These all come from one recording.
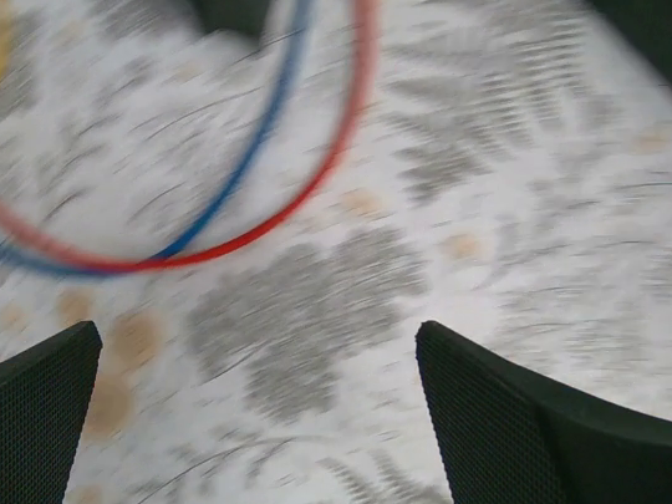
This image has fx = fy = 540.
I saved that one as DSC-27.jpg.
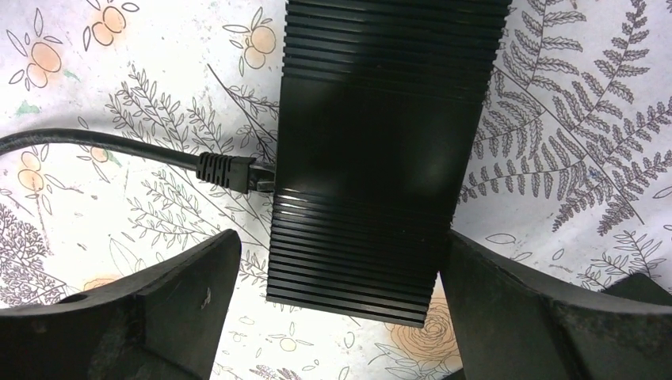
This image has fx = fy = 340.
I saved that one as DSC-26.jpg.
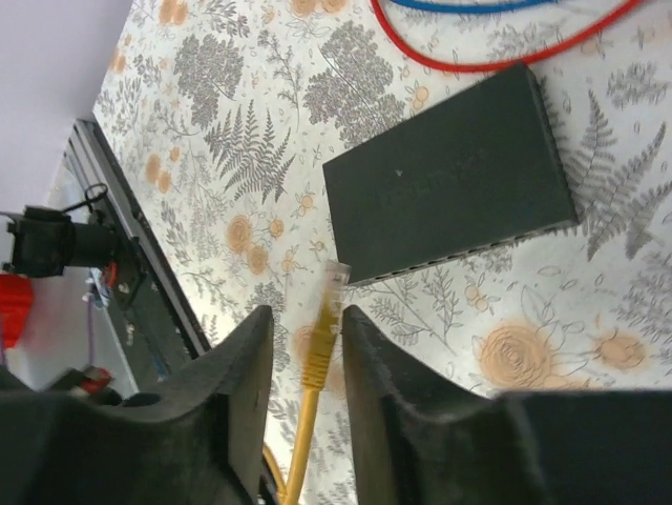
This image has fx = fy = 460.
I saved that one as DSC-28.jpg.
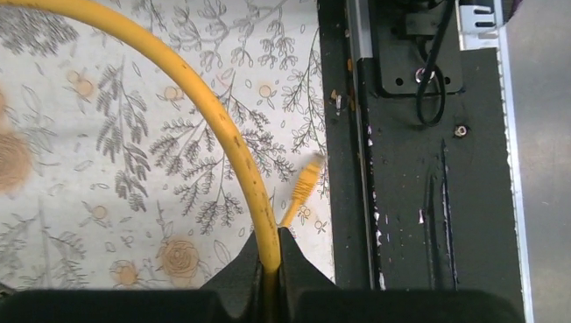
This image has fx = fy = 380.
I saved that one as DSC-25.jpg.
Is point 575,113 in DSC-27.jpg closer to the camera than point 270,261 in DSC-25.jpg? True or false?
false
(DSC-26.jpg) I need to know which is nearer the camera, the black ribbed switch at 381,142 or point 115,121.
the black ribbed switch at 381,142
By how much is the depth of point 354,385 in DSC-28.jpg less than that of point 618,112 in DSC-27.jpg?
19.7 cm
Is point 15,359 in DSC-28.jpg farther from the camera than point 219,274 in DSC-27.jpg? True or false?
true
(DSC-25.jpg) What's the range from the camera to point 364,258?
28.9 cm
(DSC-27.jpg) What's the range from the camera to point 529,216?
29.2 cm
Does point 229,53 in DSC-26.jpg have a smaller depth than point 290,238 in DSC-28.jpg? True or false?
true
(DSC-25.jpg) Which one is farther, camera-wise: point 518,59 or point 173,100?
point 518,59
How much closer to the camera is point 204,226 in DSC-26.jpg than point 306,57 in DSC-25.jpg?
13.3 cm
